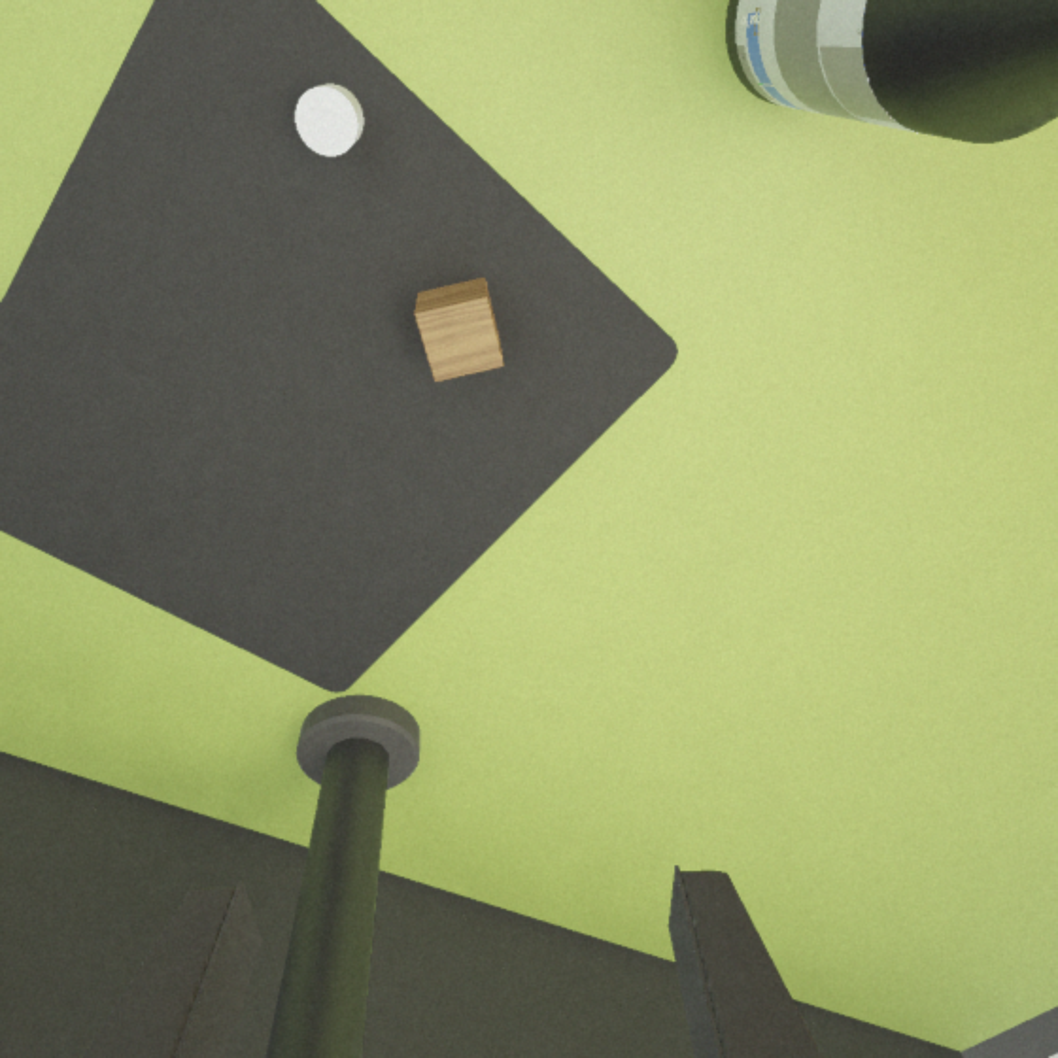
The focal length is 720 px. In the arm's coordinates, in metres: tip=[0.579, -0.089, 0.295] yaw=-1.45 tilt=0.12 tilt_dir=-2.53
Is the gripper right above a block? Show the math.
Block: pixel (458, 329)
Spot straight below the gripper: (459, 309)
Gap right in the image ≈ -0.001 m
Gap up in the image ≈ -0.010 m
Image right, in the arm's axes = (cos(yaw), sin(yaw)) = (cos(-1.45), sin(-1.45)) = (0.121, -0.993)
Image up, in the arm's axes = (-sin(yaw), cos(yaw)) = (0.993, 0.121)
Move = gap right * image right + gap up * image up = -0.001 * (0.121, -0.993) + (-0.010) * (0.993, 0.121) = (-0.010, 0.000) m
New position = tip + move = (0.579, -0.089) + (-0.010, 0.000) = (0.569, -0.089) m
Distance to move = sqrt((-0.010)^2 + 0.000^2) = 0.010 m
Lined up (within 0.02 m)? 0.010 < 0.02, so yes
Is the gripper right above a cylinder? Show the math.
Cylinder: pixel (329, 119)
Spot straight below the gripper: (459, 309)
Gap right in the image ≈ -0.049 m
Gap up in the image ≈ 0.077 m
Image right, in the arm's axes = (cos(yaw), sin(yaw)) = (cos(-1.45), sin(-1.45)) = (0.121, -0.993)
Image up, in the arm's axes = (-sin(yaw), cos(yaw)) = (0.993, 0.121)
Move = gap right * image right + gap up * image up = -0.049 * (0.121, -0.993) + 0.077 * (0.993, 0.121) = (0.071, 0.058) m
New position = tip + move = (0.579, -0.089) + (0.071, 0.058) = (0.650, -0.031) m
Distance to move = sqrt(0.071^2 + 0.058^2) = 0.092 m
Lined up (within 0.02 m)? 0.092 >= 0.02, so no
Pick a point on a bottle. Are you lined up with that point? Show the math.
Bottle: pixel (904, 61)
Spot straight below the gripper: (459, 309)
Gap right in the image ≈ 0.128 m
Gap up in the image ≈ 0.097 m
Image right, in the arm's axes = (cos(yaw), sin(yaw)) = (cos(-1.45), sin(-1.45)) = (0.121, -0.993)
Image up, in the arm's axes = (-sin(yaw), cos(yaw)) = (0.993, 0.121)
Move = gap right * image right + gap up * image up = 0.128 * (0.121, -0.993) + 0.097 * (0.993, 0.121) = (0.112, -0.115) m
New position = tip + move = (0.579, -0.089) + (0.112, -0.115) = (0.691, -0.204) m
Distance to move = sqrt(0.112^2 + (-0.115)^2) = 0.161 m
Lined up (within 0.02 m)? 0.161 >= 0.02, so no
